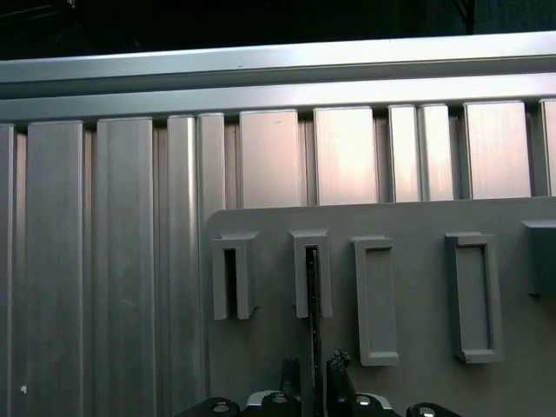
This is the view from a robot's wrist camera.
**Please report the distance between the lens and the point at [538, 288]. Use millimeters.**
Roughly 164 mm from the viewpoint.

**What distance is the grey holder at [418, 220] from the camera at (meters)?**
It's roughly 0.171 m from the lens.

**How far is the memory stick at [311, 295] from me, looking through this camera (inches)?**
6.1 in, roughly.

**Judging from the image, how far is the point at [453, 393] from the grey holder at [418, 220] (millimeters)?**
88 mm or so.

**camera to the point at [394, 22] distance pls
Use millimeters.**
Roughly 1005 mm from the viewpoint.

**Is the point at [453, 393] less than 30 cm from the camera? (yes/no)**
Yes.

